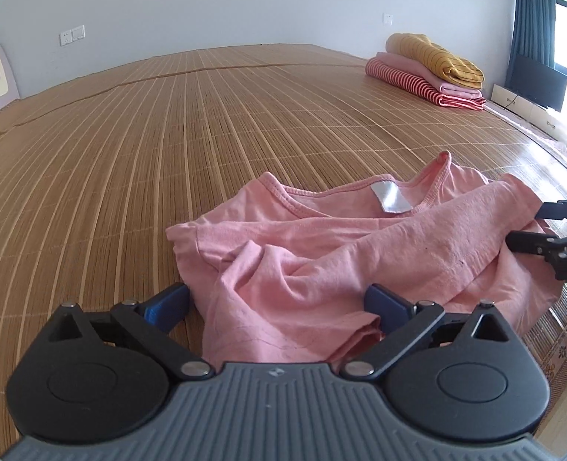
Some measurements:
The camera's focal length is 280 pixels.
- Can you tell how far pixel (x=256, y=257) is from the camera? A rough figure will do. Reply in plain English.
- Pixel (x=256, y=257) has a depth from the camera of 14cm.
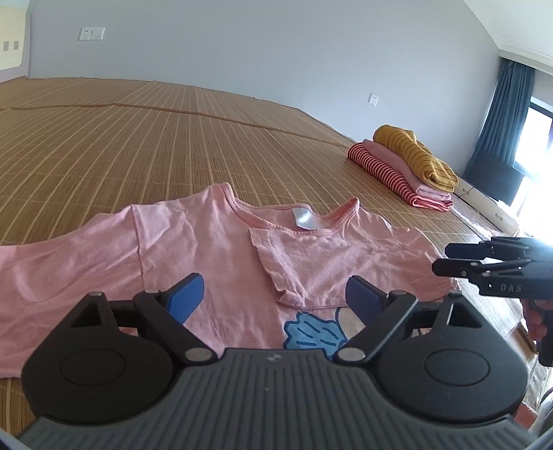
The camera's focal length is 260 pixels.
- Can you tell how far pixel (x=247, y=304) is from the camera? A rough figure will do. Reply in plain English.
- Pixel (x=247, y=304) has a depth from the camera of 18cm.
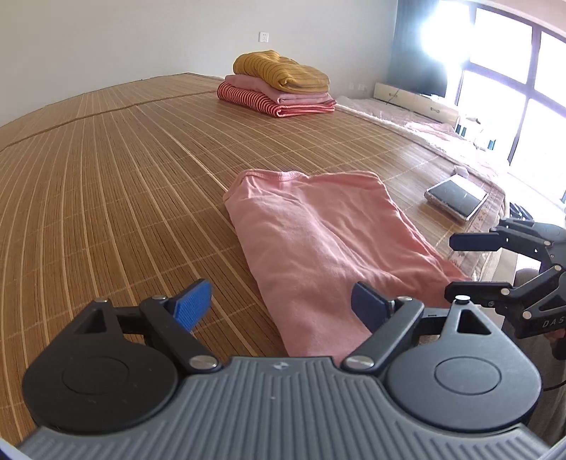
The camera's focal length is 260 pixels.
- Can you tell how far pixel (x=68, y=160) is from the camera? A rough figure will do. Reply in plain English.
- Pixel (x=68, y=160) has a depth from the camera of 34cm.
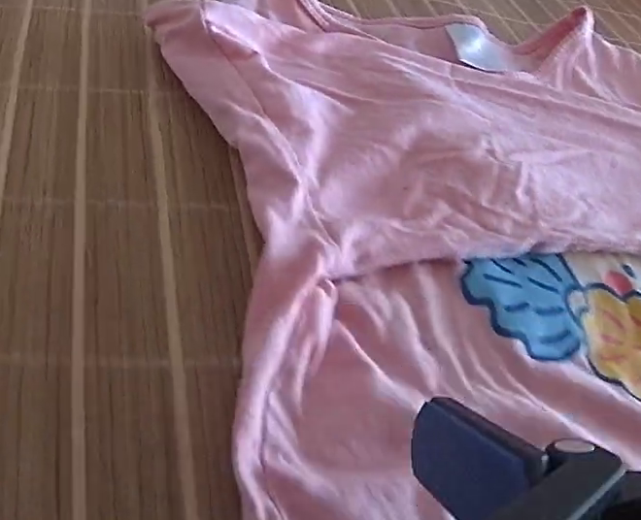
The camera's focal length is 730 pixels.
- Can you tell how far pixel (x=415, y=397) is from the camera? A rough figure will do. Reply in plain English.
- Pixel (x=415, y=397) has a depth from the camera of 17cm.
